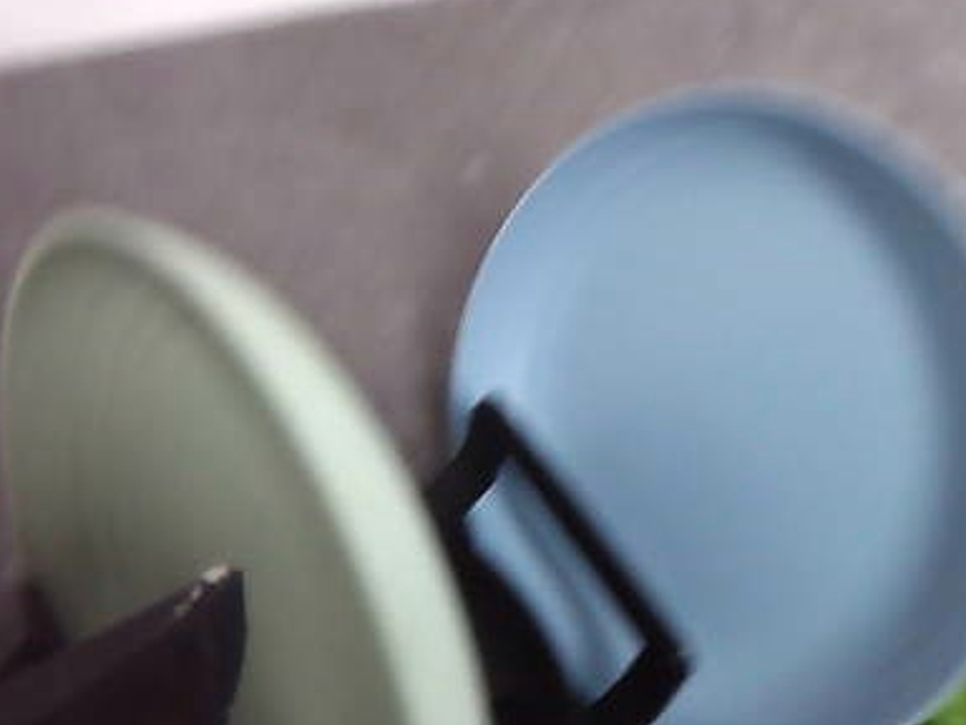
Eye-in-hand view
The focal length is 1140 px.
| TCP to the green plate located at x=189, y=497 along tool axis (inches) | 4.2 |
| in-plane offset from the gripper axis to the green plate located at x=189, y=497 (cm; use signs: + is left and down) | (+9.6, +4.0) |
